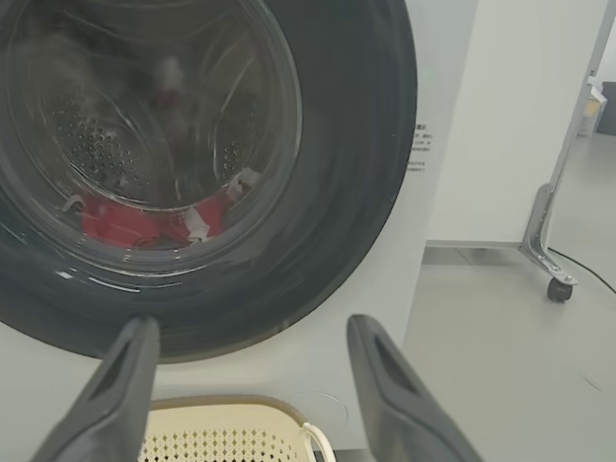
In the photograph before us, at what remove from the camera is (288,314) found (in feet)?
1.53

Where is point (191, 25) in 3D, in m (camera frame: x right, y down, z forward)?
(-0.104, -0.181, 0.437)

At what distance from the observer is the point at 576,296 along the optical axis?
1.21 m

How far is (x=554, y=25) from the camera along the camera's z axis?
1.05 m

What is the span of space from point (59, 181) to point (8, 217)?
0.241 ft

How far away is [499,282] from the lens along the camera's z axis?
4.067ft

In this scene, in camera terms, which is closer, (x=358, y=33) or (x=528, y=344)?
(x=358, y=33)

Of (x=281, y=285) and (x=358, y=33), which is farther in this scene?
(x=281, y=285)

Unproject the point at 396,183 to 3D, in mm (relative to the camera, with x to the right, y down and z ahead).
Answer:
(74, -39, 435)

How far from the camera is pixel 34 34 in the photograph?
406 millimetres

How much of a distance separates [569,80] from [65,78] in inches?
40.59

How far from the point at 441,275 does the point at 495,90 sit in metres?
0.43

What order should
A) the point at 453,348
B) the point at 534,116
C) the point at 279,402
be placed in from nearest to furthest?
1. the point at 279,402
2. the point at 453,348
3. the point at 534,116

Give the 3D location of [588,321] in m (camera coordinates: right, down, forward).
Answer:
(0.605, 0.200, 1.108)

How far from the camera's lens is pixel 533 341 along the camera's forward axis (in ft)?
3.31

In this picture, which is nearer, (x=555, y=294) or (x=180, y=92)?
(x=180, y=92)

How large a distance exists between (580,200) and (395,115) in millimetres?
1756

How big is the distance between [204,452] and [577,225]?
1503mm

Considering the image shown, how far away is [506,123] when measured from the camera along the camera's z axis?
3.717 feet

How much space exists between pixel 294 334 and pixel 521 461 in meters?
0.42

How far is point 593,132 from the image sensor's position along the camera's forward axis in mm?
3098

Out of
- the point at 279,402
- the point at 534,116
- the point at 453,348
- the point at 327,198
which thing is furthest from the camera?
the point at 534,116

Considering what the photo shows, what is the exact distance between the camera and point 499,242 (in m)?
1.28
